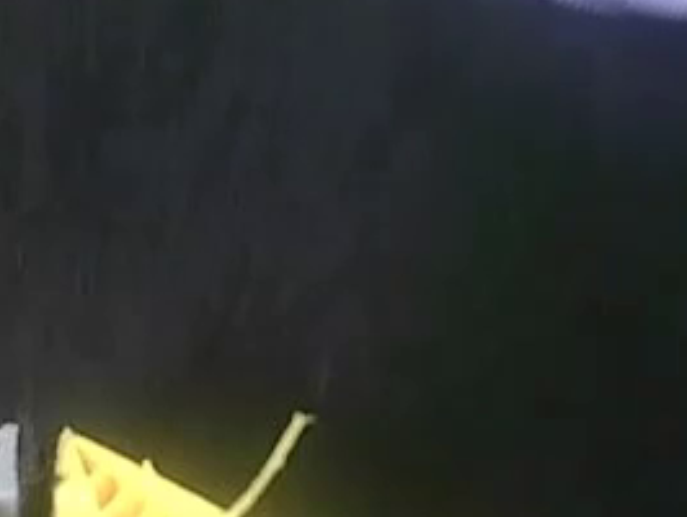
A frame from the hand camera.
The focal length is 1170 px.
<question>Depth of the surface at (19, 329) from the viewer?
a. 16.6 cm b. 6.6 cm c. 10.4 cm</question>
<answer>a.</answer>
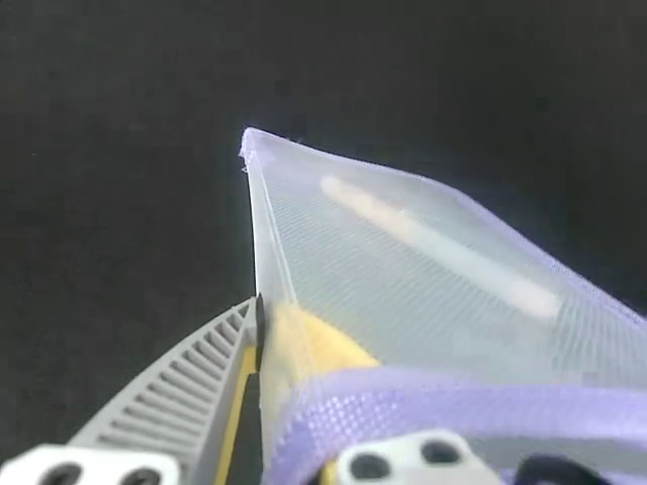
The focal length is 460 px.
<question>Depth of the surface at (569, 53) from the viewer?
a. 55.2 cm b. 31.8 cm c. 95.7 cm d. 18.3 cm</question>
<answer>b.</answer>
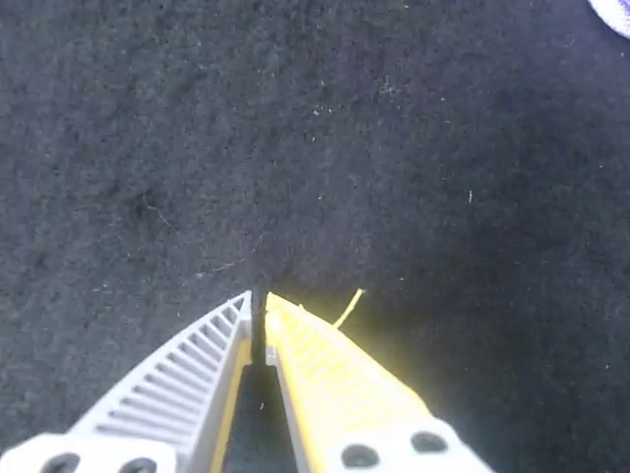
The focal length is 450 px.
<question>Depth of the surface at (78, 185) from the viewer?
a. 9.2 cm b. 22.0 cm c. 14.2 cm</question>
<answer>c.</answer>
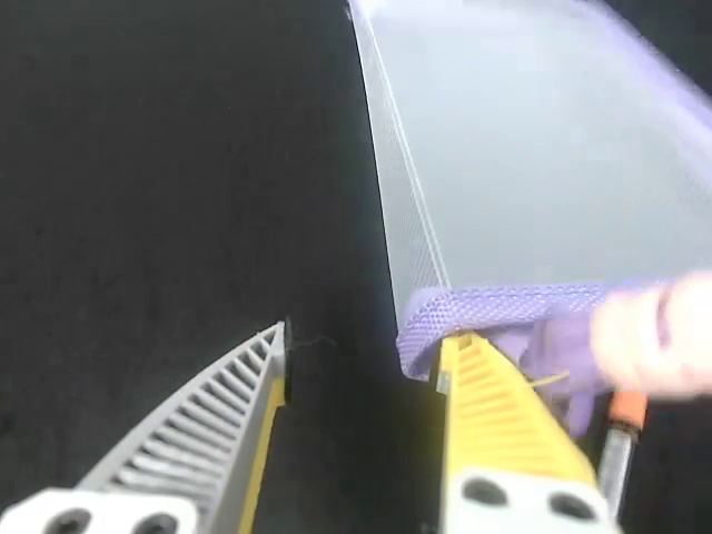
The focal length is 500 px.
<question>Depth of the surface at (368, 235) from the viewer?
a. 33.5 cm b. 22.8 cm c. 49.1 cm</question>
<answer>b.</answer>
